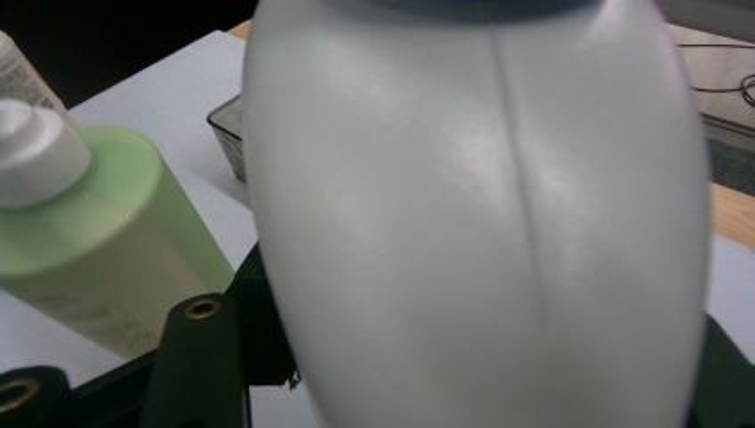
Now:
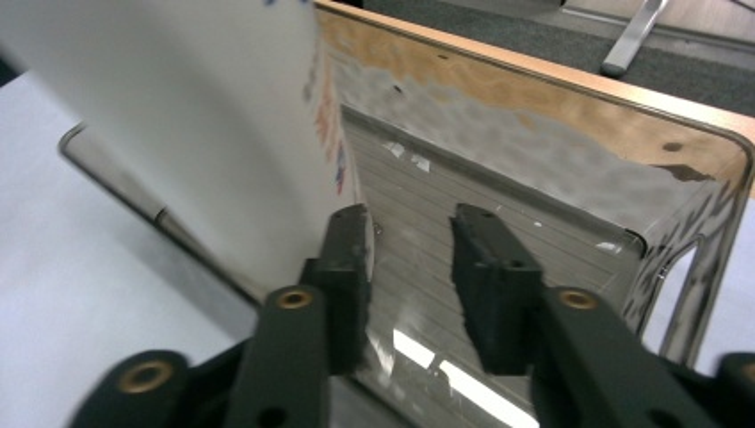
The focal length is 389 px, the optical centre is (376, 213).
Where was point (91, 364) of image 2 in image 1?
hidden
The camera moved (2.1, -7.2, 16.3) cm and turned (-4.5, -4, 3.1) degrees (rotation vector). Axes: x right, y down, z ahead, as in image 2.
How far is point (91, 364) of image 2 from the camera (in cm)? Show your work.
In image 1: hidden, so can't triangulate
Estimated depth ≈ 20.3 cm
